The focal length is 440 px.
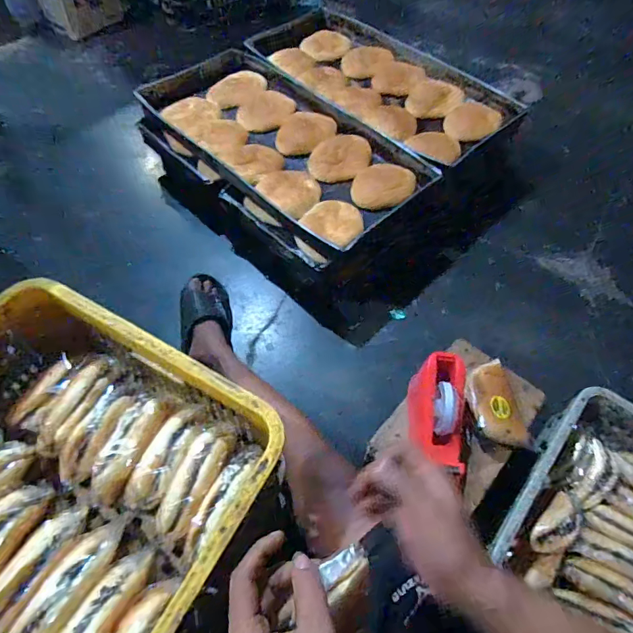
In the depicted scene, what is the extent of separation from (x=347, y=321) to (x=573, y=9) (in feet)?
4.422

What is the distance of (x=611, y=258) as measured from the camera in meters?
1.015

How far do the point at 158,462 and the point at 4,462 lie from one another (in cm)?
18.9

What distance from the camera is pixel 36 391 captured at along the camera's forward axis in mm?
575

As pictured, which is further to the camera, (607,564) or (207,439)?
(607,564)

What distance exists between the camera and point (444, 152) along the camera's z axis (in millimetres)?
1120

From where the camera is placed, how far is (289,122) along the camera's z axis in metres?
1.175

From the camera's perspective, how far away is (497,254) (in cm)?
110.9

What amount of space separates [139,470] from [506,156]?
1.074 meters

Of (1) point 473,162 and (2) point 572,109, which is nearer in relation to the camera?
(1) point 473,162

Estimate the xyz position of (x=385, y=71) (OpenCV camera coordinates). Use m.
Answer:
(0.208, -0.736, 1.299)

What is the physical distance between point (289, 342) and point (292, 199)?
33.7 cm

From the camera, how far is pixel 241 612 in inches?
11.76

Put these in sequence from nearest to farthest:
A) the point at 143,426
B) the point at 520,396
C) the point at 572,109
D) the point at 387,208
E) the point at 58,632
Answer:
the point at 58,632 → the point at 143,426 → the point at 520,396 → the point at 387,208 → the point at 572,109

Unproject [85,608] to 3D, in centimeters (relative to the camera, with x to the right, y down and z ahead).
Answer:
(-23.4, 29.6, 44.6)

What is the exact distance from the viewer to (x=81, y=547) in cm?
47.9

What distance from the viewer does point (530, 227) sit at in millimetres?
1075

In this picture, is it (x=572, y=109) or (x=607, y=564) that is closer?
(x=607, y=564)

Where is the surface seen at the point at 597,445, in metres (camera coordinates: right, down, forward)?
(0.511, 0.234, 0.796)

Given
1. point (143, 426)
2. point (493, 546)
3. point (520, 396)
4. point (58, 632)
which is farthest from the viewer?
point (520, 396)

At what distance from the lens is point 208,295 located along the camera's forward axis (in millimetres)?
968

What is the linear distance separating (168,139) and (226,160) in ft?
0.802

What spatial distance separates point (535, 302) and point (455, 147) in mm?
452
